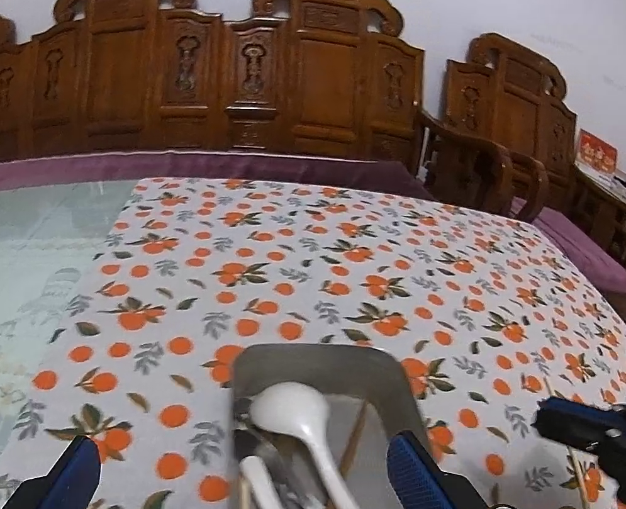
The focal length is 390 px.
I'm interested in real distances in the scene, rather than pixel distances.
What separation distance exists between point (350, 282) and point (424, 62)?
1.23m

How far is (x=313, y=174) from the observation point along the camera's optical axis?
1123mm

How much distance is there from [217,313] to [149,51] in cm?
116.6

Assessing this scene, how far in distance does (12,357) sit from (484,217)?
822 millimetres

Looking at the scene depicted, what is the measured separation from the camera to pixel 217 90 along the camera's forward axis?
3.933 ft

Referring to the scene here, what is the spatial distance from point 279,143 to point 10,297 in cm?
105.9

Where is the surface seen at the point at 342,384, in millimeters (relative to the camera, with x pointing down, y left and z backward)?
(99, -25, -286)

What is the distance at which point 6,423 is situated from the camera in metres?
0.21

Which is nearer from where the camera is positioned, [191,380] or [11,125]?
[191,380]

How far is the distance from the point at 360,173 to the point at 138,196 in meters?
0.76

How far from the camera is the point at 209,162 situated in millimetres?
1091

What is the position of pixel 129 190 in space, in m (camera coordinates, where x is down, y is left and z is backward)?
(-0.117, 0.300, -0.594)

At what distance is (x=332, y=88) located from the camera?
1.26m

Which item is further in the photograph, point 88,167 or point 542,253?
point 88,167

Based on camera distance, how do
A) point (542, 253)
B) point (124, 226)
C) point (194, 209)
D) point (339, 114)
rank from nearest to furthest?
point (124, 226) → point (194, 209) → point (542, 253) → point (339, 114)

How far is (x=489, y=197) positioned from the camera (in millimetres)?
883

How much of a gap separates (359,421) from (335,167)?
99.8 centimetres

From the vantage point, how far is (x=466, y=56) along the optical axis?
51.79 inches

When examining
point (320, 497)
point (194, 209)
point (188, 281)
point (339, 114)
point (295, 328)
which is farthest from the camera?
point (339, 114)

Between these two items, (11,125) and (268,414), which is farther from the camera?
(11,125)

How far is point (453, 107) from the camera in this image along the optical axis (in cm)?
135.5

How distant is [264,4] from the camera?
1.13 meters

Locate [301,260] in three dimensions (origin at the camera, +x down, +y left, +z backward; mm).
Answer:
(8, 14, -466)
